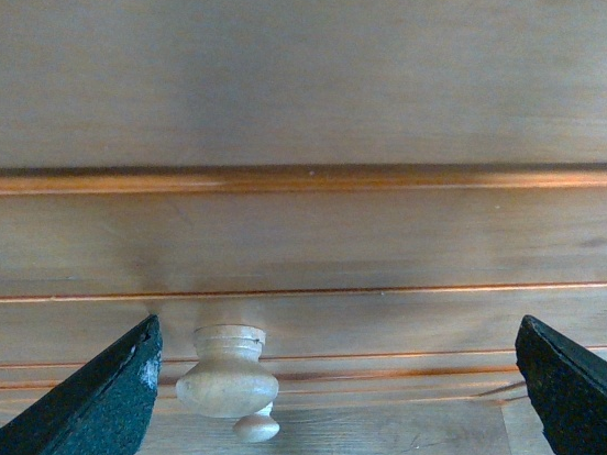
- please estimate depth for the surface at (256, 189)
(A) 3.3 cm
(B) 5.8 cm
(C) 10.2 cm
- (B) 5.8 cm
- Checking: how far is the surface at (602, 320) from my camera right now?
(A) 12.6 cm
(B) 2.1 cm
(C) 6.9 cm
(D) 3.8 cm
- (A) 12.6 cm
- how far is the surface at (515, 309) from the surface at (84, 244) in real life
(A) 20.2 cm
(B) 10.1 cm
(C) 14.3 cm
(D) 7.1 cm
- (B) 10.1 cm
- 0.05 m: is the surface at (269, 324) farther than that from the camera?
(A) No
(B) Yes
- (B) Yes
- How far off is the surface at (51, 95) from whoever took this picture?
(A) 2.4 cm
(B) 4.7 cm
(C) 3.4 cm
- (B) 4.7 cm
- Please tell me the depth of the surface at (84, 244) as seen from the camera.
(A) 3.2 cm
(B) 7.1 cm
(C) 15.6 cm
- (B) 7.1 cm
